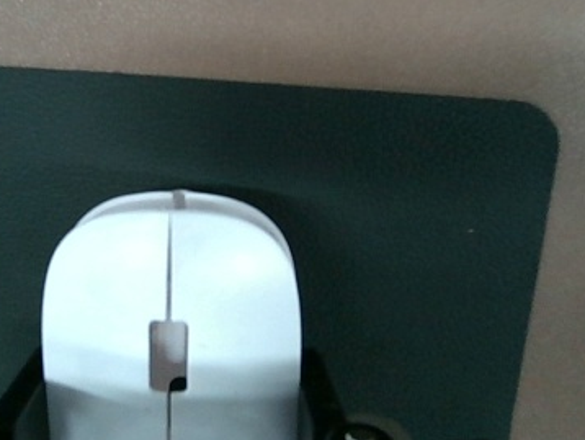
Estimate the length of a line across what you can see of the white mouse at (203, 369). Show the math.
Actual size ≈ 5.5 cm
Opposite edges: (44, 369), (299, 369)
Size in pixels = 299 − 44 = 255 px
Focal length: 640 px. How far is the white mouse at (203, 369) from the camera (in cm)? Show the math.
Distance = focal length × actual size / size in pixels = 640 × 5.5 / 255 = 13.8 cm
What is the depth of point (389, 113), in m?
0.153
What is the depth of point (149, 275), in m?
0.130
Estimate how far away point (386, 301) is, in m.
0.161
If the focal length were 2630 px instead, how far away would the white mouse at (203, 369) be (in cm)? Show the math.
Distance = focal length × actual size / size in pixels = 2630 × 5.5 / 255 = 56.7 cm
